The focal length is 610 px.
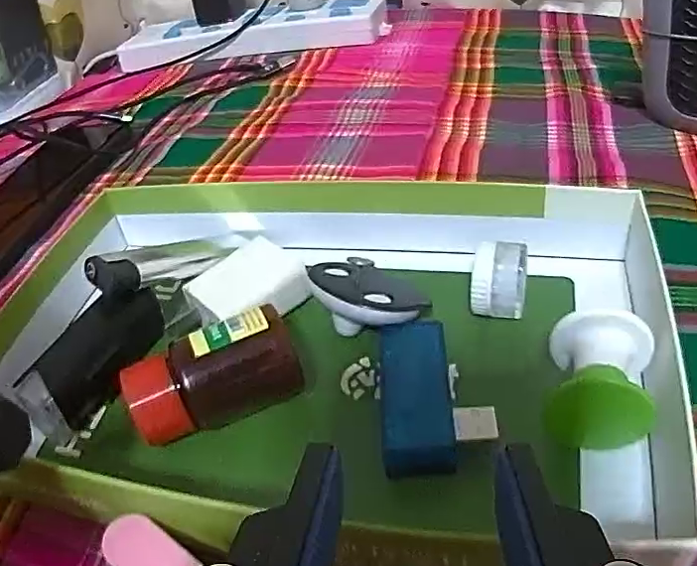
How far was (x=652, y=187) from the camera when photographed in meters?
0.271

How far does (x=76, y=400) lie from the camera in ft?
0.642

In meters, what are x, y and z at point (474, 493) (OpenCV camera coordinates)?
(0.035, 0.060, 0.166)

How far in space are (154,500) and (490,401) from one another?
0.354 feet

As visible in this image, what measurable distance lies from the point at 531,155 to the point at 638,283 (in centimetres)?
12.4

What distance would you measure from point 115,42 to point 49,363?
54.1 centimetres

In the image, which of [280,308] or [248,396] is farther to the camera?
[280,308]

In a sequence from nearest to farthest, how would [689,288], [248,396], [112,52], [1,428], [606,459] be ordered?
[1,428], [606,459], [248,396], [689,288], [112,52]

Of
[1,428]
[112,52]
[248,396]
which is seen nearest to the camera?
[1,428]

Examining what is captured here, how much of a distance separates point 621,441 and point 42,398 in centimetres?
18.5

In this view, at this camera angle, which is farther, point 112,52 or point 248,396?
point 112,52

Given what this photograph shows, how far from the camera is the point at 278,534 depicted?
0.284 ft

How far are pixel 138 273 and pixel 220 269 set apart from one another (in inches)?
1.36

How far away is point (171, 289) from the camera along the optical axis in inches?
9.57

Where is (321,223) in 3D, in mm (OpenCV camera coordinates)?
(-12, -25, 256)

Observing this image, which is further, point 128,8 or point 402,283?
point 128,8

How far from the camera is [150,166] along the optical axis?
36.0cm

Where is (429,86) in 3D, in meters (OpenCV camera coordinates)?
(0.053, -0.133, 0.396)

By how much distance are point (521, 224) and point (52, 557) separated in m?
0.210

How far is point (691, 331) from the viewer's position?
0.200 meters

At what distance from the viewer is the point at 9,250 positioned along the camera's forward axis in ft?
0.994

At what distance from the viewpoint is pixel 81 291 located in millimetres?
260

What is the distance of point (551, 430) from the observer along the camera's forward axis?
0.554 feet
